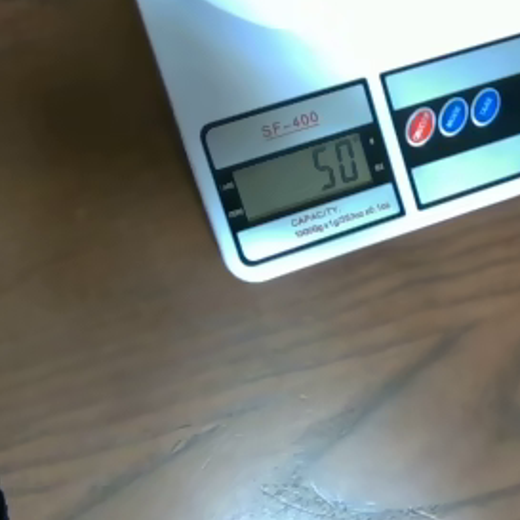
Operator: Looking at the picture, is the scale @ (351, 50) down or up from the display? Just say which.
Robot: Up
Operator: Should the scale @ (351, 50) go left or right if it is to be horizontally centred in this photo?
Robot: Left
